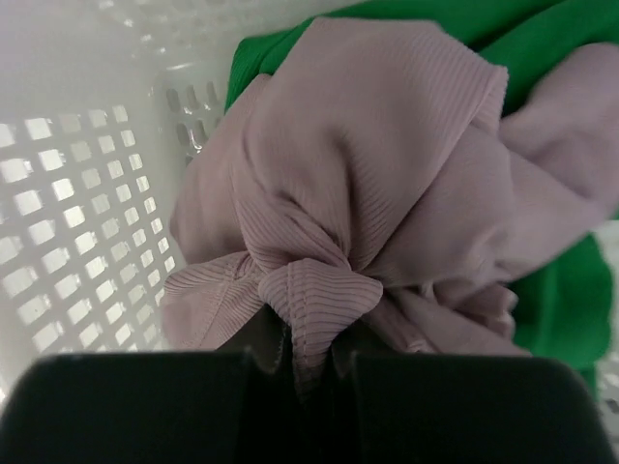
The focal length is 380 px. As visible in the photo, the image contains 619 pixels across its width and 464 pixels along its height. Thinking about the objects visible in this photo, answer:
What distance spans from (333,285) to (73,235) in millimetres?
98

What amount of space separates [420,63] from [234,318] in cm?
9.5

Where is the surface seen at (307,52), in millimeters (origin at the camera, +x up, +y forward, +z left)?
(59, 121, 2)

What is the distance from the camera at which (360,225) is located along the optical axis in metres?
0.12

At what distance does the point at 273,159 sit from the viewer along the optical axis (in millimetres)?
117

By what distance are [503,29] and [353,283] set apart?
0.11 meters

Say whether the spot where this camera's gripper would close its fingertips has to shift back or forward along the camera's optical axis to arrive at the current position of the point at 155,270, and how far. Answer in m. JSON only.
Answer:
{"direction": "forward", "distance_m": 0.028}

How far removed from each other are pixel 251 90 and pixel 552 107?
109 millimetres

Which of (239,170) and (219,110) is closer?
(239,170)

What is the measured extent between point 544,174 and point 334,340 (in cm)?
10.8

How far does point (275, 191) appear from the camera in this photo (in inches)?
4.59

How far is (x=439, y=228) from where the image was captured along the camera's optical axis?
123mm

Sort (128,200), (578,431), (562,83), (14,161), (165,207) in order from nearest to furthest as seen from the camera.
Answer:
(578,431) < (14,161) < (562,83) < (128,200) < (165,207)

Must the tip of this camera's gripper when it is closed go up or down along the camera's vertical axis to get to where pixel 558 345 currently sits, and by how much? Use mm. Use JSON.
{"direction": "down", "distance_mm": 29}

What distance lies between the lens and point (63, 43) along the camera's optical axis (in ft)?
0.39

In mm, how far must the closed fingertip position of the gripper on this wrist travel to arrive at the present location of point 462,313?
66

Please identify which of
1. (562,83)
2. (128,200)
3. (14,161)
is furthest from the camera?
(128,200)

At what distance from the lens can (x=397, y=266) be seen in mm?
128

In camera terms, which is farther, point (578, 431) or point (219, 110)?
point (219, 110)

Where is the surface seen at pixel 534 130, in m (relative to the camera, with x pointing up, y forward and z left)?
(0.039, 0.137, -0.081)

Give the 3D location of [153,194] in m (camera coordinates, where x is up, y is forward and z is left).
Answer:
(0.019, 0.176, 0.075)

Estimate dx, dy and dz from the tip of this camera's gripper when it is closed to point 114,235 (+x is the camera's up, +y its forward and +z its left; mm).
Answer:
(20, 4, 79)

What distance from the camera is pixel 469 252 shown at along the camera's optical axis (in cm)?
12.5

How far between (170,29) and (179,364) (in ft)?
0.48

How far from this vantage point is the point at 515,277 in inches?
6.41

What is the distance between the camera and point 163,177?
0.18m

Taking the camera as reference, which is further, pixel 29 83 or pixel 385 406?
pixel 29 83
